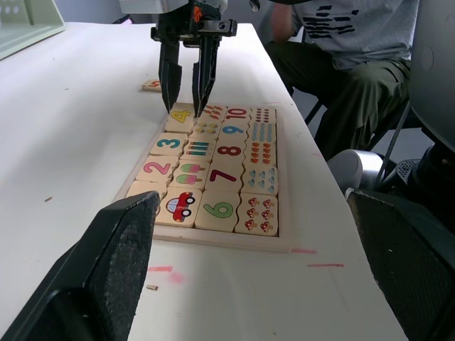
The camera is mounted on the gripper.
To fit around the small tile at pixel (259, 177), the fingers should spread 1 inch.
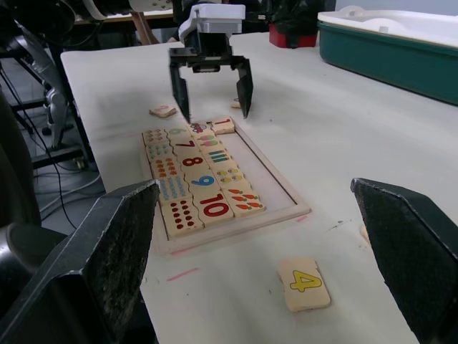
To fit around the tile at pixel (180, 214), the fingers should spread 1 inch.
